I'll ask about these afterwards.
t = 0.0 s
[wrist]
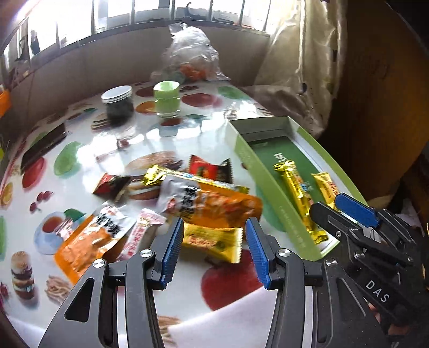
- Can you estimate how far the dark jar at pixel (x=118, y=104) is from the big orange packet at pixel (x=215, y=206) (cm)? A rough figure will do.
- 29 centimeters.
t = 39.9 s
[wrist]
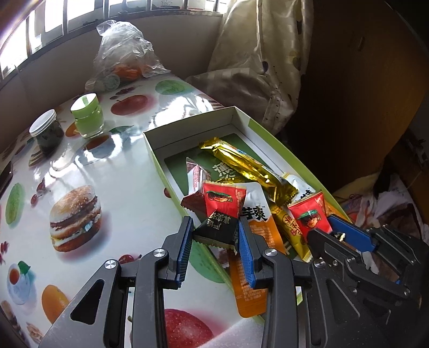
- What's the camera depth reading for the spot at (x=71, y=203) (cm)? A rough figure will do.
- 15 centimeters.
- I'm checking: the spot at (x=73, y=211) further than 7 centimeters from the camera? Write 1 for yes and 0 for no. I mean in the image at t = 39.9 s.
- 1
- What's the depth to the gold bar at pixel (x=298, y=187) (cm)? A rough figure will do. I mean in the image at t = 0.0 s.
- 20 centimeters.
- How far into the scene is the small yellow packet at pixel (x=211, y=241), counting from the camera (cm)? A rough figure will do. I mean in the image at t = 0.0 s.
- 16 centimeters.
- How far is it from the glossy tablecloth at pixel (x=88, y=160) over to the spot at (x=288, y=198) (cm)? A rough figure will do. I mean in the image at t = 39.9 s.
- 27 centimeters.
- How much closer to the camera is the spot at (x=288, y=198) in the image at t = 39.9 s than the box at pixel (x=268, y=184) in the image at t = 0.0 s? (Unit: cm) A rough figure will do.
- 4 centimeters.
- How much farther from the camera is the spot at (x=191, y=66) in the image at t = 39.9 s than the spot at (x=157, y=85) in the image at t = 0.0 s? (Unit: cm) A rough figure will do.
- 26 centimeters.
